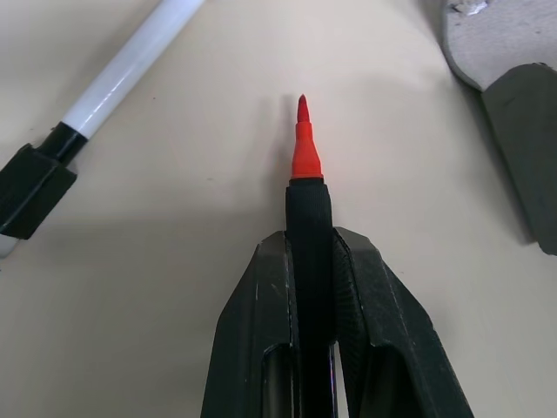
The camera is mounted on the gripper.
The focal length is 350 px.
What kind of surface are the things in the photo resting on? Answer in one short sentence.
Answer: They are on a plain, smooth, pale surface.
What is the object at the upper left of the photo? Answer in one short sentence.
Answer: It is a marker with a white barrel and a black end.
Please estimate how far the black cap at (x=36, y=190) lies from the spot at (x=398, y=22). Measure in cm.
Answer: 12.7 cm
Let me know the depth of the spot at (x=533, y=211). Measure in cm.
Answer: 10.1 cm
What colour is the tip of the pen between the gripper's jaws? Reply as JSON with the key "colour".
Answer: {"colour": "red"}
